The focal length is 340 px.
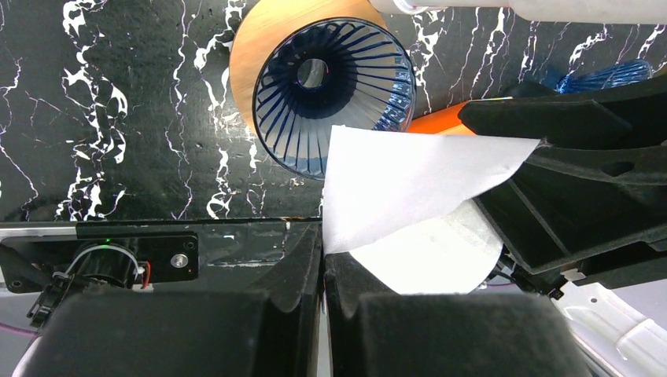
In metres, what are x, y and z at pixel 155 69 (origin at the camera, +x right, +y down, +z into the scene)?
(-0.168, -0.119, 0.329)

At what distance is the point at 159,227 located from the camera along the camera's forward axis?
40.3 cm

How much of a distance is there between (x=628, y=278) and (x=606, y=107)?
77 millimetres

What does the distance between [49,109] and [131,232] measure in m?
0.151

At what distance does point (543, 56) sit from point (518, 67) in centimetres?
4.3

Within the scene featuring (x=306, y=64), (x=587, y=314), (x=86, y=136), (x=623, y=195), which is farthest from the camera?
(x=587, y=314)

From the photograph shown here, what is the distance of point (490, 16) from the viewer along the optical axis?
41.4cm

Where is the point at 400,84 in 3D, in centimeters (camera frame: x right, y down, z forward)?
(4.4, -6.5, 20.5)

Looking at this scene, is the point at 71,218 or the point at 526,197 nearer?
the point at 526,197

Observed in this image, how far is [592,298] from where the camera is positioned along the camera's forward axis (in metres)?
0.439

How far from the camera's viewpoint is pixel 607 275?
148 millimetres

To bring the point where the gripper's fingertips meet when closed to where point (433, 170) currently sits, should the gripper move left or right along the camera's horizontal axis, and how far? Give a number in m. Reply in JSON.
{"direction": "right", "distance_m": 0.050}

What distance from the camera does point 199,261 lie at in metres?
0.441

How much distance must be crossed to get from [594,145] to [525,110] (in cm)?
3.5

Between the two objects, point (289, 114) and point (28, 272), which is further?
point (28, 272)

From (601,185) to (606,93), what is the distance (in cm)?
5.4

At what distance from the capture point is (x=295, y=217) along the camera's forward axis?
45.5 centimetres

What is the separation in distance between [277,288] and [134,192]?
359mm

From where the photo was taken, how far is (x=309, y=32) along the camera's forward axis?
175mm

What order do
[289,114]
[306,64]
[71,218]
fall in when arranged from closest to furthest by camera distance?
[289,114]
[306,64]
[71,218]

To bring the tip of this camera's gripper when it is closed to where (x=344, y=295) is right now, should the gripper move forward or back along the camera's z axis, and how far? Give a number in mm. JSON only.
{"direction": "back", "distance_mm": 75}

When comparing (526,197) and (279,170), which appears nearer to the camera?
(526,197)

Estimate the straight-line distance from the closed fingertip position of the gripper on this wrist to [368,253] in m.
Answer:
0.023

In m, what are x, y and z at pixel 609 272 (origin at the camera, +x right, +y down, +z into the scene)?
(0.124, 0.035, 0.147)

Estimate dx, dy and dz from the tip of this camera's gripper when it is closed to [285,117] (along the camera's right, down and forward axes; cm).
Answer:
(-2.5, -6.6, 7.0)

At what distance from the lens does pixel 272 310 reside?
3.8 centimetres

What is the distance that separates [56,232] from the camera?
1.208 feet
